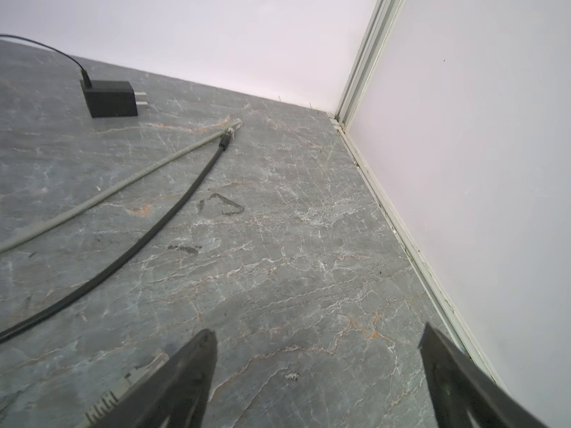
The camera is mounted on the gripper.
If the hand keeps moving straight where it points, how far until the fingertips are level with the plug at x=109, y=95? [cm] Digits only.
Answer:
26.2
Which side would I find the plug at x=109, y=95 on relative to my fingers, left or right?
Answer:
left
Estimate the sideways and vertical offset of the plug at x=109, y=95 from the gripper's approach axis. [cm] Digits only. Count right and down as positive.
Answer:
[-25.5, -6.8]
